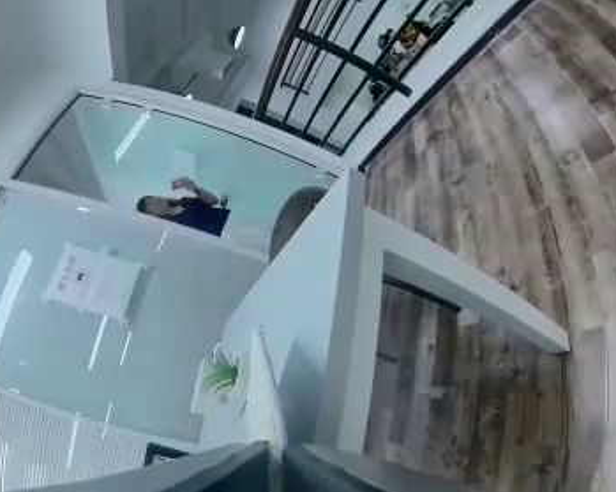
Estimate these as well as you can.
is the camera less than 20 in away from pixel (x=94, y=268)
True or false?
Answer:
False.
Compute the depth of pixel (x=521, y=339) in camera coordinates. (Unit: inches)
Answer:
26 in.
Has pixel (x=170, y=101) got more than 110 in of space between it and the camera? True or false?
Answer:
False.
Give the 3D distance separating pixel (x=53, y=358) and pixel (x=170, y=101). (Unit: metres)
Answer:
1.80 m.
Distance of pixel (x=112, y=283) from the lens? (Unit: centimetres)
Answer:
114 cm.
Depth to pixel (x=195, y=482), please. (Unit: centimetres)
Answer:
5 cm.
